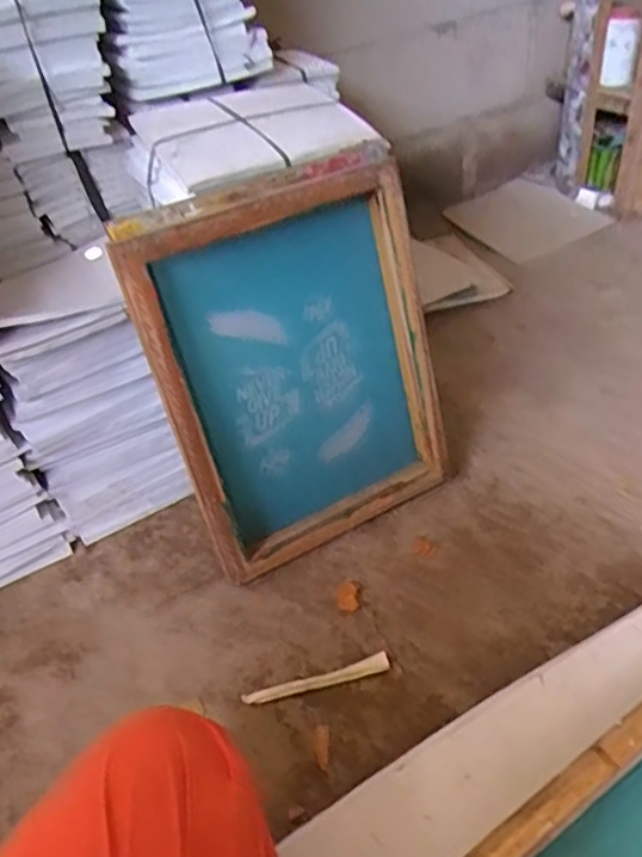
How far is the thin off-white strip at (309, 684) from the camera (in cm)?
77.8
